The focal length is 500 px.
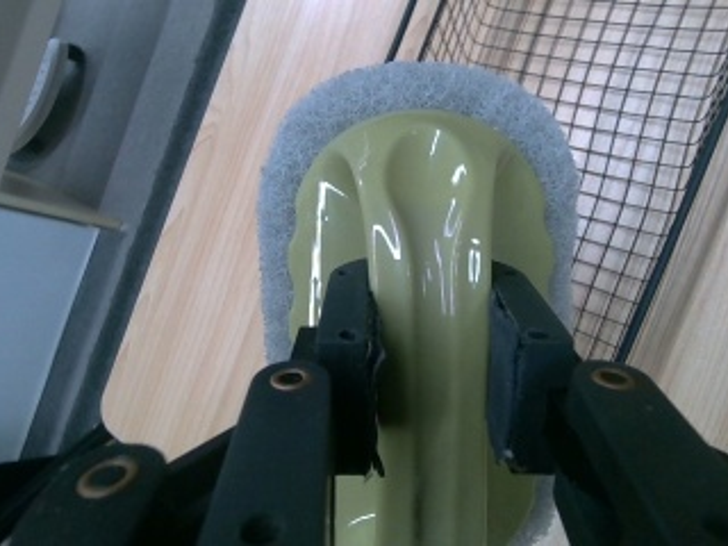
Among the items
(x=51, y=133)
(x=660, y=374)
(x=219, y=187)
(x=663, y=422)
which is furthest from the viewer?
(x=51, y=133)

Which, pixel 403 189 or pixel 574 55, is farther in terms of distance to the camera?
pixel 574 55

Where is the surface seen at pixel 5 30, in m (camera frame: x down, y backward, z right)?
(-0.532, -1.090, -0.786)

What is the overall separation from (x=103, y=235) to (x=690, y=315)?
1.419 m

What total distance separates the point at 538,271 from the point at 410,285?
4.2 centimetres

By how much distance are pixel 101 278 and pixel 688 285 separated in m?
1.409

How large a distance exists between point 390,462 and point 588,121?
27.8cm

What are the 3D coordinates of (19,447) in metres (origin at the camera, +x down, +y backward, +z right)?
(0.466, -1.329, -0.923)

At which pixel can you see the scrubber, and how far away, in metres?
(426, 196), 0.089 metres

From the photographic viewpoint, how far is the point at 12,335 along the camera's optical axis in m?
1.239

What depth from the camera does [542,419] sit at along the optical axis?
0.257 ft

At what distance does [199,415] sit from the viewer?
411 millimetres

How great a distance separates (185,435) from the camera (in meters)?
0.416

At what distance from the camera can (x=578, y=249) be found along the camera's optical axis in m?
0.288

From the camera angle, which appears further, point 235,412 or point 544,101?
point 235,412

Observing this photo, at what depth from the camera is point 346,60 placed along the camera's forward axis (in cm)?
38.3

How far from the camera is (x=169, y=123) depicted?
1.364m

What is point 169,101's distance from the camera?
4.515 feet
